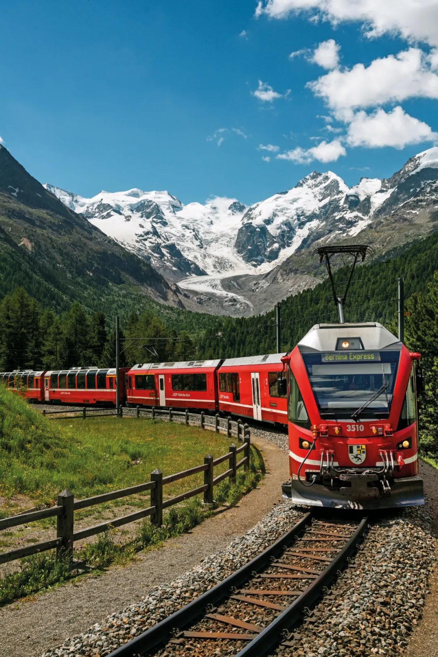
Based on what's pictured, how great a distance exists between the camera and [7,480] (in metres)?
14.6

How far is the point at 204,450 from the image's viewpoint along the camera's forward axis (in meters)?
22.7

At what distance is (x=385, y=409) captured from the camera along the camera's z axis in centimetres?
1076

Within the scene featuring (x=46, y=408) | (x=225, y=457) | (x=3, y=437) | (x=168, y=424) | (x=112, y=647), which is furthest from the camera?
(x=46, y=408)

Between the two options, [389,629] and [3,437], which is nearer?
[389,629]

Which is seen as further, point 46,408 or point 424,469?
point 46,408

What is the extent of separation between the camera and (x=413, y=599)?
723 centimetres

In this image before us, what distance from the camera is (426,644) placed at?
6.21m

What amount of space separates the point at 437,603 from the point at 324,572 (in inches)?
59.7

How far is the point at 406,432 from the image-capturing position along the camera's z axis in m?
10.8

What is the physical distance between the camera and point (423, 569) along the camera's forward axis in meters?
8.27

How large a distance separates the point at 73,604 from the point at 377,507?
584 centimetres

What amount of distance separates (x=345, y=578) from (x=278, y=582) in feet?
3.21

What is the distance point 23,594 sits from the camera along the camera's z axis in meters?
7.82

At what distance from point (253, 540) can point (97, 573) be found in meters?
2.82

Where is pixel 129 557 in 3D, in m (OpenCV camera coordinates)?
(-1.57, 4.04, 9.58)

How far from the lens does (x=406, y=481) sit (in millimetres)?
10469

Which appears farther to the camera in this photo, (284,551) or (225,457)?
(225,457)

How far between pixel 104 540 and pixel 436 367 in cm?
3744

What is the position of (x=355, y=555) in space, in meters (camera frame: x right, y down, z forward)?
(2.24, 3.70, 8.87)

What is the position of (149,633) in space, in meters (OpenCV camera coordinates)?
(-0.77, 3.39, 6.02)

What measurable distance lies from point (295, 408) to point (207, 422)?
21.5m

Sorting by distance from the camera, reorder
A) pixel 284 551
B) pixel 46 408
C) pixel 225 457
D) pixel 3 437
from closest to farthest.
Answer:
1. pixel 284 551
2. pixel 225 457
3. pixel 3 437
4. pixel 46 408
